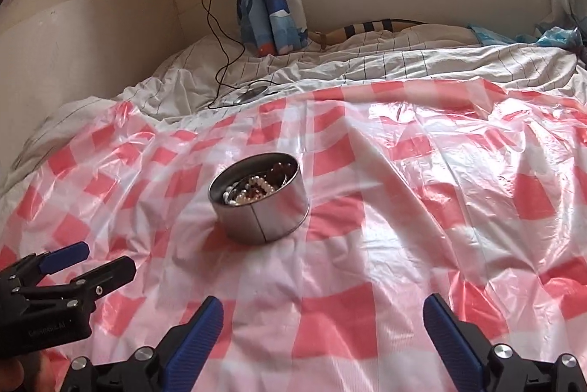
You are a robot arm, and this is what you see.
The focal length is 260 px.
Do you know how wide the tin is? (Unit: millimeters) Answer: roughly 91 millimetres
